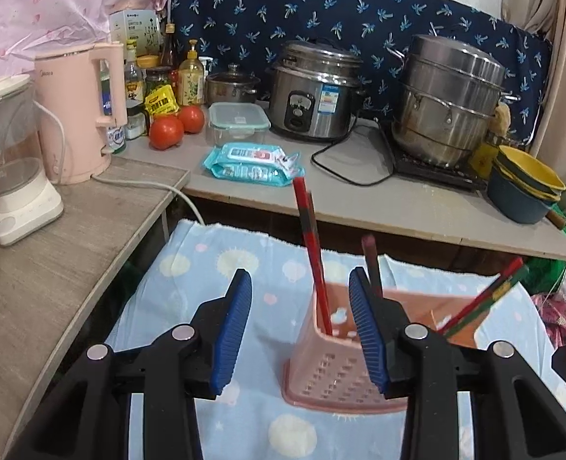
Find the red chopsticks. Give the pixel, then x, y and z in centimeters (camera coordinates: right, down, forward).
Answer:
[311, 244], at (2.0, 1.0, 21.3)

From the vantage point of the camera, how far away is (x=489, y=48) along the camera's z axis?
28.66 inches

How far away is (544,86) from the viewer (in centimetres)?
68.5

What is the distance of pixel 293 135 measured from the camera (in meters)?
0.780

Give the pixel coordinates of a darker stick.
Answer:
(370, 258)

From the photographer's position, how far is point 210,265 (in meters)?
0.426

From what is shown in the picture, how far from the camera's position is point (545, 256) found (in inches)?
21.01

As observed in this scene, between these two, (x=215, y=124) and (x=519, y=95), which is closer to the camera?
(x=215, y=124)

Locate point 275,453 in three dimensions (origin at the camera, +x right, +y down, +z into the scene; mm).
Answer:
(-11, 225, 239)

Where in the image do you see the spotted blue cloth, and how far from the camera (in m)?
(181, 285), 0.385 m

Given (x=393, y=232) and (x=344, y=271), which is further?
(x=393, y=232)

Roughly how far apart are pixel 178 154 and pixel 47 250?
38.6 centimetres

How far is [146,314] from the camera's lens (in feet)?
1.120

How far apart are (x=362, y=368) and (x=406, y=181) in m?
0.583

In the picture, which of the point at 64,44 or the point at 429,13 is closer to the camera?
the point at 64,44

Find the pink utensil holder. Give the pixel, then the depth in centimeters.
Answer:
(328, 373), 23.7 centimeters

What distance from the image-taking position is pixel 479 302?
0.705 feet

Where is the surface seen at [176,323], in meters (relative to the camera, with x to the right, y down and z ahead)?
(-0.131, 0.116, 0.341)

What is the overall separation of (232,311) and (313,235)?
0.122m

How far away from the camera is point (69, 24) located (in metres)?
0.444

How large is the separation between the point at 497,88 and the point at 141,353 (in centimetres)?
81.8
